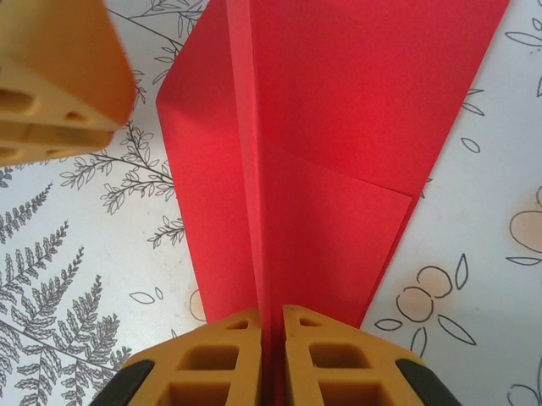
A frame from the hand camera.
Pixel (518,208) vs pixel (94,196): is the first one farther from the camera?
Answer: No
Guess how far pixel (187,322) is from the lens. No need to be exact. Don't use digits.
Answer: One hundred four millimetres
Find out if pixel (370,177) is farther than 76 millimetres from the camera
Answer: Yes
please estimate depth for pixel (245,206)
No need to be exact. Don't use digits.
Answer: One hundred seven millimetres
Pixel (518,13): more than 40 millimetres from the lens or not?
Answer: Yes
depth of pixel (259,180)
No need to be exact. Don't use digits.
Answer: One hundred six millimetres
